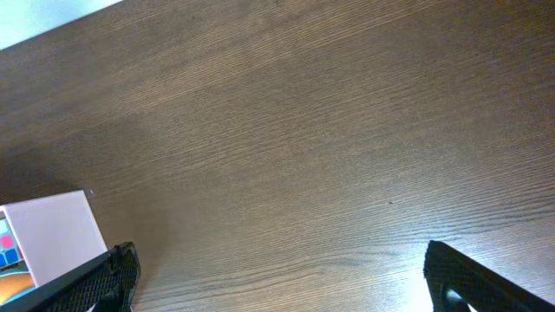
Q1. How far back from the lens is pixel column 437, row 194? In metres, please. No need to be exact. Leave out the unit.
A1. 0.33

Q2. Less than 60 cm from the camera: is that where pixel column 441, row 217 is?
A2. yep

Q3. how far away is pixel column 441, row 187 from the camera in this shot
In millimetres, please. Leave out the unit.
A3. 334

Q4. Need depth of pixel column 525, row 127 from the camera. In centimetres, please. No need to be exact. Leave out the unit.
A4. 32

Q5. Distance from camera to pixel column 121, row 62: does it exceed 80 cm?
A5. nope

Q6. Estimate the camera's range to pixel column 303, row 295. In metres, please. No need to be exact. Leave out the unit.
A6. 0.36

